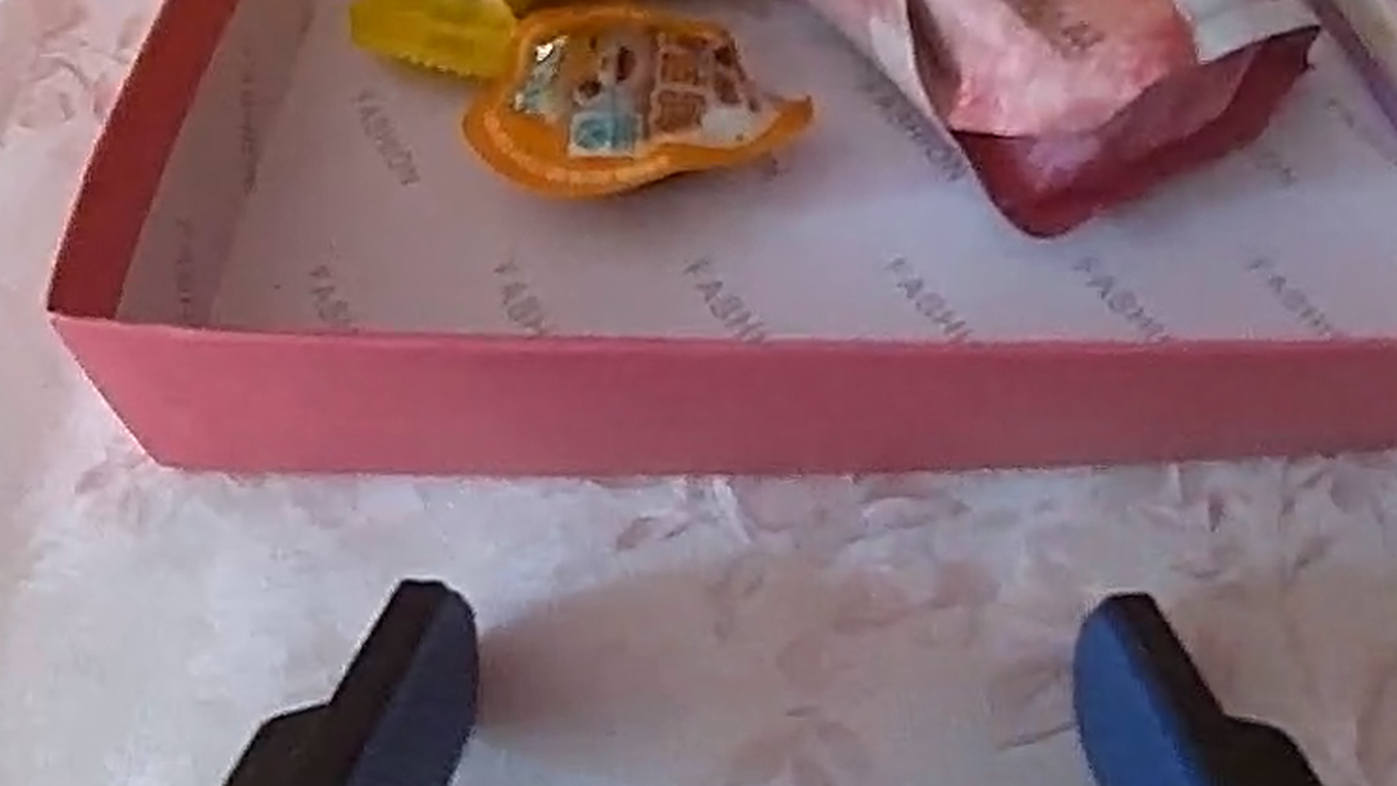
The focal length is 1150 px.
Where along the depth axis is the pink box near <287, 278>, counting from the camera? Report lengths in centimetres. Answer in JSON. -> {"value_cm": 15.3}
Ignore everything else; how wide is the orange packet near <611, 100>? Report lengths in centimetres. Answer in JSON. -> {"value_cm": 3.9}
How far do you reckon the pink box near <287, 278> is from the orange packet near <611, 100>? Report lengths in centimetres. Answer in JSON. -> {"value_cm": 5.3}
